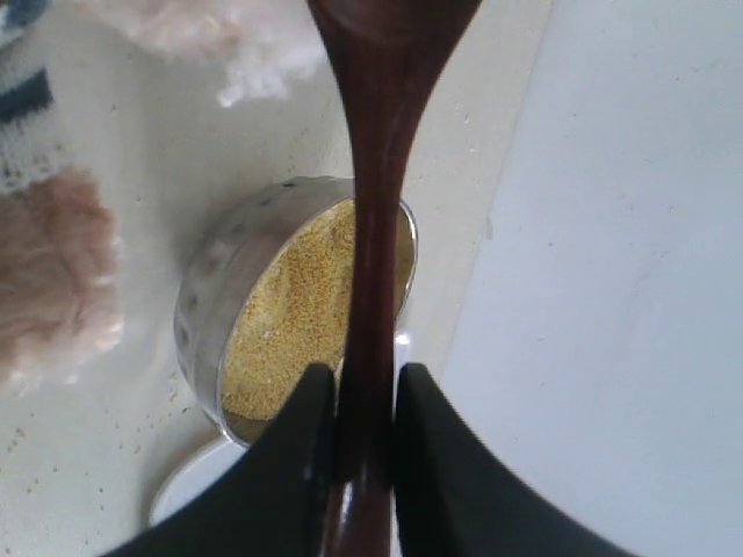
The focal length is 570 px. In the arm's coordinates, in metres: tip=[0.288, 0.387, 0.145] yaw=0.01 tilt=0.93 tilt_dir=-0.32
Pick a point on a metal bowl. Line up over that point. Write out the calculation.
Metal bowl: at (236, 252)
Spot straight below the gripper: (6, 174)
Offset right in the image: about 0.054 m
Offset up in the image: about -0.040 m
Image right, in the arm's axes = (cos(yaw), sin(yaw)) = (cos(0.01), sin(0.01)) = (1.000, 0.010)
Image up, in the arm's axes = (-sin(yaw), cos(yaw)) = (-0.010, 1.000)
Move = offset right * image right + offset up * image up = 0.054 * (1.000, 0.010) + (-0.040) * (-0.010, 1.000) = (0.054, -0.039) m
Target = tip + move = (0.288, 0.387) + (0.054, -0.039) = (0.342, 0.348) m
Length of the move = sqrt(0.054^2 + (-0.039)^2) = 0.067 m
Lined up already (within 0.02 m)? 0.067 >= 0.02, so no
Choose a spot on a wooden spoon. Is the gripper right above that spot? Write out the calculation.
Wooden spoon: at (390, 46)
Spot straight below the gripper: (6, 174)
Offset right in the image: about 0.028 m
Offset up in the image: about 0.064 m
Image right, in the arm's axes = (cos(yaw), sin(yaw)) = (cos(0.01), sin(0.01)) = (1.000, 0.010)
Image up, in the arm's axes = (-sin(yaw), cos(yaw)) = (-0.010, 1.000)
Move = offset right * image right + offset up * image up = 0.028 * (1.000, 0.010) + 0.064 * (-0.010, 1.000) = (0.027, 0.064) m
Target = tip + move = (0.288, 0.387) + (0.027, 0.064) = (0.315, 0.451) m
Length of the move = sqrt(0.027^2 + 0.064^2) = 0.069 m
Lined up (within 0.02 m)? 0.069 >= 0.02, so no
